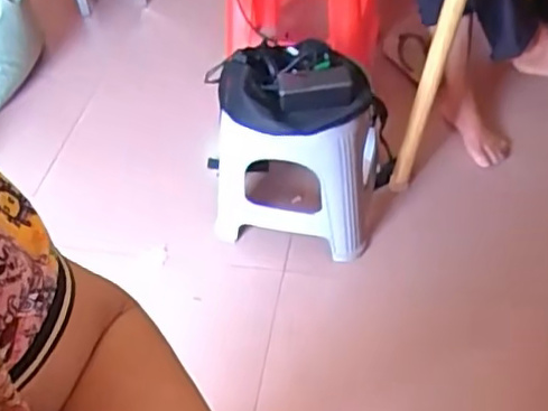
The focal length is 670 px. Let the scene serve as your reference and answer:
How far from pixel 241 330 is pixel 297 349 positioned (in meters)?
0.126

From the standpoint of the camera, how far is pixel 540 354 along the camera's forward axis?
118.4 cm

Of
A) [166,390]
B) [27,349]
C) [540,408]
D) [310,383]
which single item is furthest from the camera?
[310,383]

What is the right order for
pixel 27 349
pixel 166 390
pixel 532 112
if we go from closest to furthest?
pixel 27 349
pixel 166 390
pixel 532 112

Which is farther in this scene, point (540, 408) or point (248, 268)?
point (248, 268)

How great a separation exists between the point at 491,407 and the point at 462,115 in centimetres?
66.7

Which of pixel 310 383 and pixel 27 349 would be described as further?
pixel 310 383

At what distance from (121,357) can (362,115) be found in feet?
2.900

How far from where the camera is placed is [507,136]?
1524 millimetres

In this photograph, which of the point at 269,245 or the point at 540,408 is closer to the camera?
the point at 540,408

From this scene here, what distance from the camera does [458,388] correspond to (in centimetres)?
121.5

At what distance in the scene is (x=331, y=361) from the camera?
1.317 metres

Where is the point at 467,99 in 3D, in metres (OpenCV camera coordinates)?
(0.438, -0.242, 1.548)

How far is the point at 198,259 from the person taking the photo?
4.694 ft

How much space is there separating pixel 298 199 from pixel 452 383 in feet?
1.648

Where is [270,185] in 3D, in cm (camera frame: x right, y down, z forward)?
(-0.9, -4.6, 152.6)

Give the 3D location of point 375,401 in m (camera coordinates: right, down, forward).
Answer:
(0.189, 0.366, 1.269)

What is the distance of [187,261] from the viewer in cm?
143.7

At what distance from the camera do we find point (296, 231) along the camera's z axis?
131.5 centimetres

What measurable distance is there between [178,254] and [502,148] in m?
0.757

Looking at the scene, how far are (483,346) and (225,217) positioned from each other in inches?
21.88

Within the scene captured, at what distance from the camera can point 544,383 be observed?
1.156 metres

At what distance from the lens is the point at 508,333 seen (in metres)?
1.228
